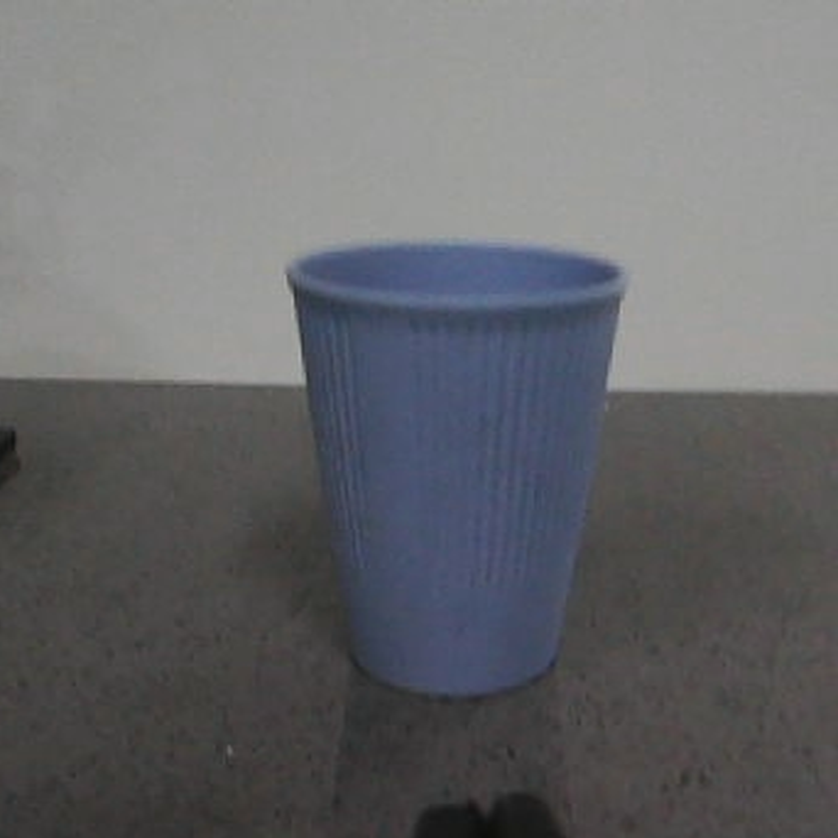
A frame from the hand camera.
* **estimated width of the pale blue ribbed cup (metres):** 0.06
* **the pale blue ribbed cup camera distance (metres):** 0.25
